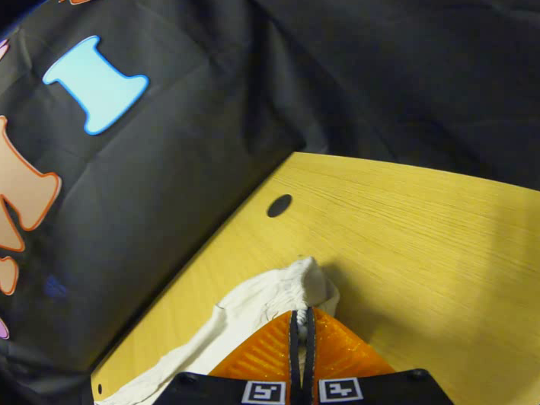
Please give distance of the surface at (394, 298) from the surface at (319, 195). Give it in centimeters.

around 22 cm

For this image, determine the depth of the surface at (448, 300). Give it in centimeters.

around 14 cm

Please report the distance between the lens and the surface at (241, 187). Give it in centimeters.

around 53 cm

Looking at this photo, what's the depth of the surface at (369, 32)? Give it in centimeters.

around 37 cm

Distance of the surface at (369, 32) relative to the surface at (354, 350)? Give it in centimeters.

around 59 cm

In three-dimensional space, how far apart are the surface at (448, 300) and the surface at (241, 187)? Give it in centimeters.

around 46 cm

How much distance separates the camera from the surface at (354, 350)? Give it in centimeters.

around 8 cm

